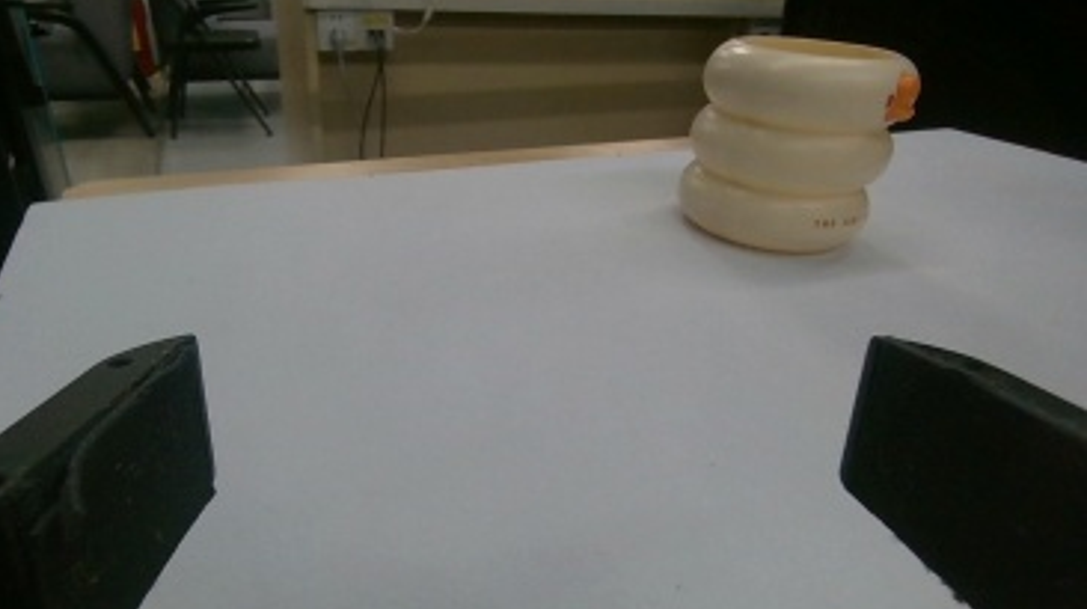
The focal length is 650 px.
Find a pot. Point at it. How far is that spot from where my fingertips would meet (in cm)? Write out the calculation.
Where the fingertips would meet: at (514, 359), depth ≈ 11.2 cm
Pot: at (791, 138), depth ≈ 32.2 cm
Ahead = object depth - fingertip depth = 32.2 - 11.2 = 21.0 cm
Right of the fingertips ≈ 15.9 cm
Down from the fingertips ≈ -10.8 cm
Total distance = sqrt(ahead^2 + right^2 + down^2) = sqrt(21.0^2 + 15.9^2 + (-10.8)^2) = 28.5 cm
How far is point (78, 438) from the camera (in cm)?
6.4
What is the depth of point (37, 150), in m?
1.269
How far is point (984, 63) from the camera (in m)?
1.186
